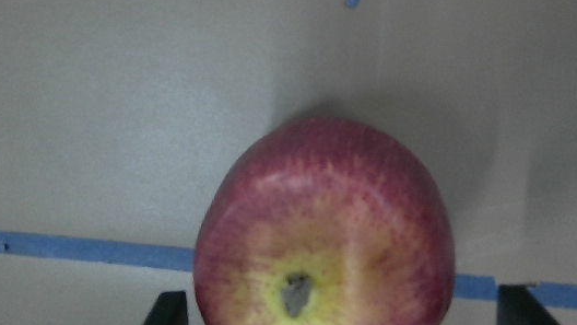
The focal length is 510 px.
Prompt: Looking at the image, how far left or right of the fingertips is the maroon apple? Tell me briefly.
Response: 6 mm left, more or less.

Prompt: Please tell me if, in the camera image, the end effector must shift up or down to be aimed at the maroon apple. Answer in a sentence.
Response: Move up in the image.

